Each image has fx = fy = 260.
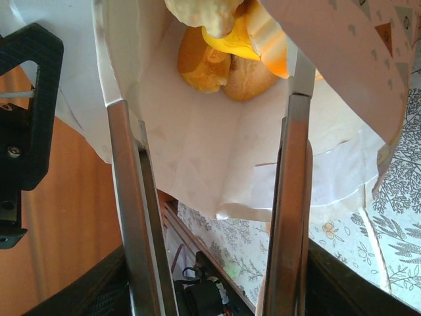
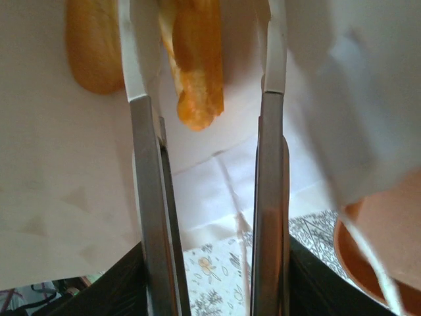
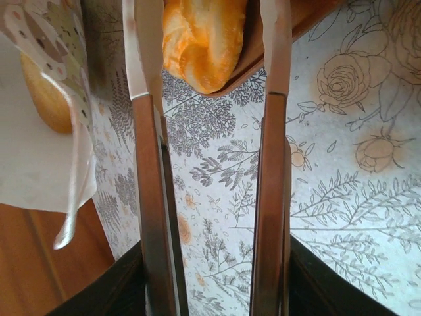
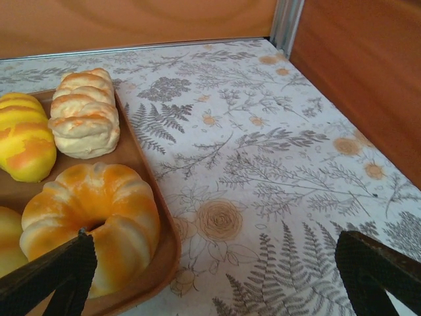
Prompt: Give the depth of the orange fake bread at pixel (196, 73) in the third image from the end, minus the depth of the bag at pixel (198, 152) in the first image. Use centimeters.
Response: -11.3 centimetres

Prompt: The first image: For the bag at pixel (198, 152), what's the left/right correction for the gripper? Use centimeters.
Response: left: 1.5 centimetres

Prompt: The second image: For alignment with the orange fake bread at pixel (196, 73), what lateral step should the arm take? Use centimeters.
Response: left: 1.0 centimetres

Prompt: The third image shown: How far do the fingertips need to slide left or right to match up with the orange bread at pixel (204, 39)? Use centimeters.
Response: left: 0.7 centimetres

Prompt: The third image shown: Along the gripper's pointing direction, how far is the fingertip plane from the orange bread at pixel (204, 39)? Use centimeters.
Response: ~9.6 centimetres

